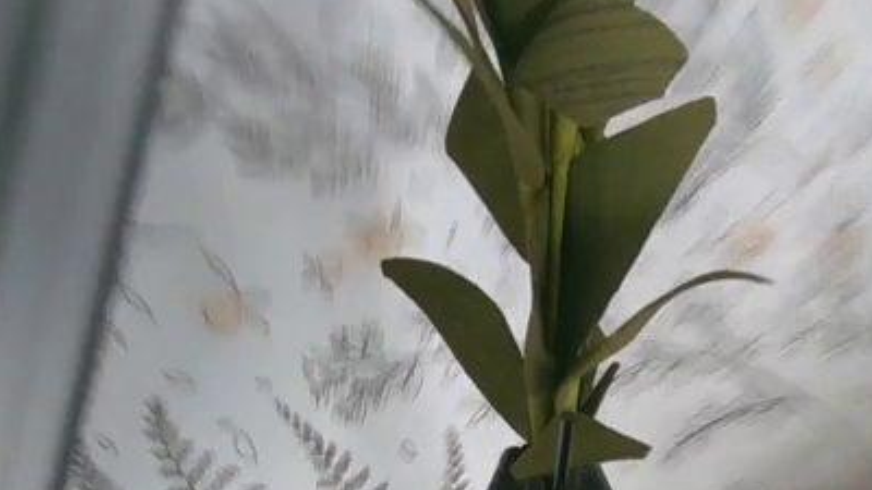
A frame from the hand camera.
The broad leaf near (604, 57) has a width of 1.7 centimeters.
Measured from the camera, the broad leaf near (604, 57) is 11.4 centimeters away.
